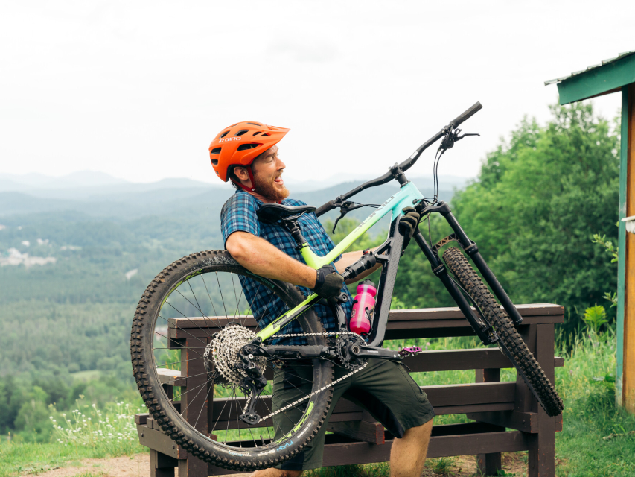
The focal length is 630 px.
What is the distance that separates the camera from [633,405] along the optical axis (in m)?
5.38

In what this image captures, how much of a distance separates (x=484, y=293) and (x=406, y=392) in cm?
61

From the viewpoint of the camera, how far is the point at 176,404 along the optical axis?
330 cm

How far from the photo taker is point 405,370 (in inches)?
117

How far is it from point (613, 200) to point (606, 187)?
2.33 ft

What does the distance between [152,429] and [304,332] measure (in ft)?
4.09

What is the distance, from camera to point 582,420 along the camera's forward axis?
5.28 m

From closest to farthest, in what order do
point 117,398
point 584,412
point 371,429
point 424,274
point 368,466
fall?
point 371,429 < point 368,466 < point 584,412 < point 117,398 < point 424,274

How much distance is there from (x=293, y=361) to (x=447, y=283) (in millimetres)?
889

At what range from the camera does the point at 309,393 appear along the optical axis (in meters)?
2.73

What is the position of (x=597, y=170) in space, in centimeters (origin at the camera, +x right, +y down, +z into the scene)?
(1387, -338, 3120)

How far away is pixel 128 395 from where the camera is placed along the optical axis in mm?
8243

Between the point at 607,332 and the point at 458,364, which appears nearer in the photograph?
the point at 458,364

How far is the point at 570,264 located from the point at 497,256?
7.13 metres

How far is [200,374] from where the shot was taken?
3.14m

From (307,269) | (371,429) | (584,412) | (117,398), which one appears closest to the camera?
(307,269)

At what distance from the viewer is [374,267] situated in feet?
9.77

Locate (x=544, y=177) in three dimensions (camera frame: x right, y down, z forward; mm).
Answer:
(11710, -3129, 32463)

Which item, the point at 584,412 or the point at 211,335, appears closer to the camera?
the point at 211,335

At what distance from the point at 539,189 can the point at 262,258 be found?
32820 millimetres

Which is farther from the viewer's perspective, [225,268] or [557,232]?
[557,232]

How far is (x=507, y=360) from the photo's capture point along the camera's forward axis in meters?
3.98

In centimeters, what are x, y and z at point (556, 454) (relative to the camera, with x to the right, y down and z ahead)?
(175, 158, 460)
